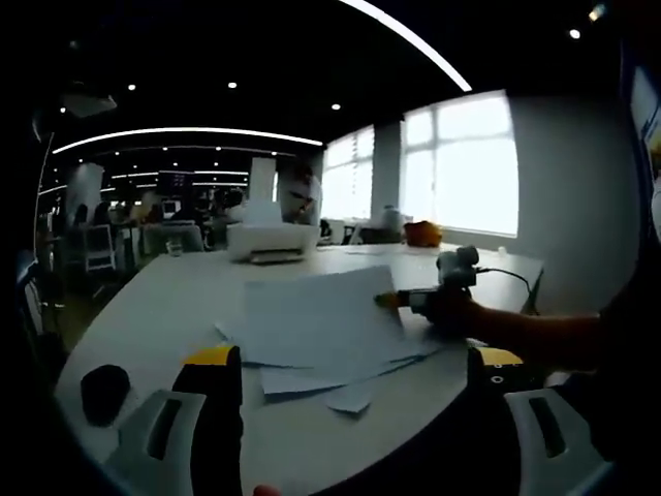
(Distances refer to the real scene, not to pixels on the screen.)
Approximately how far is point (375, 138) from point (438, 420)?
3.802m

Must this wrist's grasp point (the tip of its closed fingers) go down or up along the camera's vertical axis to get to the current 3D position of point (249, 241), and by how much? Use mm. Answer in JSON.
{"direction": "up", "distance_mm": 82}

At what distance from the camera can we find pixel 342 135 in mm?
4120

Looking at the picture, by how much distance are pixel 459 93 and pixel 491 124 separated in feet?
2.169

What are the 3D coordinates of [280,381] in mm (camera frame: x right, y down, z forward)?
(-85, 160, 217)

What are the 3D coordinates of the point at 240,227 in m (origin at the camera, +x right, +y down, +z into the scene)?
(-0.445, -0.084, 0.792)

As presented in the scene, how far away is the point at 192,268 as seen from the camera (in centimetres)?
66.2

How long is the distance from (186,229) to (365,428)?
119.6 centimetres

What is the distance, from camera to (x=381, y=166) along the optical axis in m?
3.295

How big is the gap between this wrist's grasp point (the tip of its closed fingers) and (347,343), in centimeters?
20.3

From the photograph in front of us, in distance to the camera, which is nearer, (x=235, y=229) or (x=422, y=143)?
(x=235, y=229)

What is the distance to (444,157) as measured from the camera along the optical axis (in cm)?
244.2

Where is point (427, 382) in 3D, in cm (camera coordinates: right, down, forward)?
(9.7, 17.2, 22.9)

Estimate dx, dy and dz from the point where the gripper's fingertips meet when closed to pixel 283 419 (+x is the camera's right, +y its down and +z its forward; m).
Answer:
(-0.066, 0.122, 0.038)

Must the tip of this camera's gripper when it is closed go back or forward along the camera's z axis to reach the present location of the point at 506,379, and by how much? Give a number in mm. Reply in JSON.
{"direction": "back", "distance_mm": 64}

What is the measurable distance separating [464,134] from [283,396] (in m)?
2.920

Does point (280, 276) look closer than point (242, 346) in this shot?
No

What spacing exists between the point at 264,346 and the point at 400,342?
212mm

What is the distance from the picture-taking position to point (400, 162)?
2.990 meters

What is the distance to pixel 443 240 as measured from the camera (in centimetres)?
256.0

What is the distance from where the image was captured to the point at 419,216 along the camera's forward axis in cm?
284.3

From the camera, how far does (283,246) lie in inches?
38.00

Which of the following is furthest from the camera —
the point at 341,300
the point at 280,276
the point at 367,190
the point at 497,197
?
the point at 367,190

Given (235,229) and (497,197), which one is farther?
(497,197)

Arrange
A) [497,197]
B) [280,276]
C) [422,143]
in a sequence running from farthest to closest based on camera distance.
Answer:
[422,143]
[497,197]
[280,276]

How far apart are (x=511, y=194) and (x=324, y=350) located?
7.889 feet

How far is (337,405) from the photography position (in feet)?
0.630
